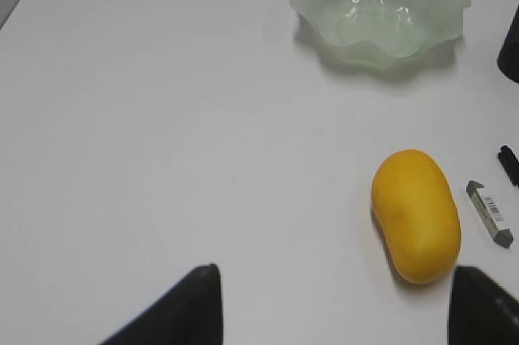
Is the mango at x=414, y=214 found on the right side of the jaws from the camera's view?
yes
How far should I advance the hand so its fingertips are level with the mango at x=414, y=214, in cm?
Moving straight along its axis, the tool tip reaches the level of the mango at x=414, y=214 after 23.9 centimetres.
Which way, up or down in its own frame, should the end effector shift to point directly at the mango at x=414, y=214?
In the gripper's own frame, the vertical direction toward the mango at x=414, y=214 is down.
